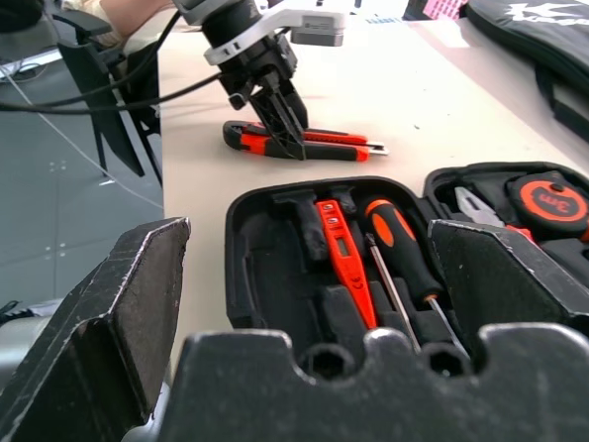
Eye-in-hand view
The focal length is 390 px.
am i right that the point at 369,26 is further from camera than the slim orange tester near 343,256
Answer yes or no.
yes
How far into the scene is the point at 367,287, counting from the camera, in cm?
24.2 centimeters
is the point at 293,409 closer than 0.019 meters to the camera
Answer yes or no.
no
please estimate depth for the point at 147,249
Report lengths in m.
0.072 meters
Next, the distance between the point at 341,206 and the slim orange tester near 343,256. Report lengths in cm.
4.7 centimeters
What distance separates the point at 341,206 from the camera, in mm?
291 millimeters
